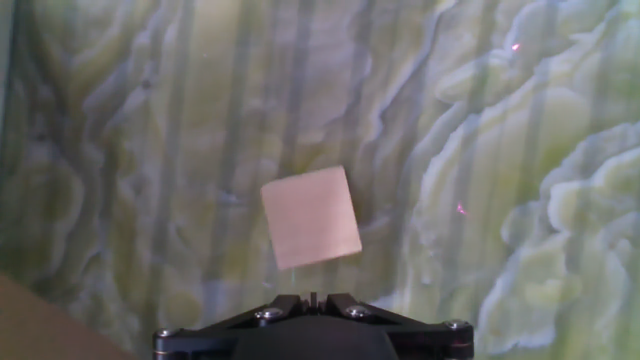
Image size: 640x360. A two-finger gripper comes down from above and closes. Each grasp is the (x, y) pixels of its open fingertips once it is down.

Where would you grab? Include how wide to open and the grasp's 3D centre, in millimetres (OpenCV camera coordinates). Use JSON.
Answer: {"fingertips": [[258, 224], [369, 198]], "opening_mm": 72, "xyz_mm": [-6, 23, 286]}

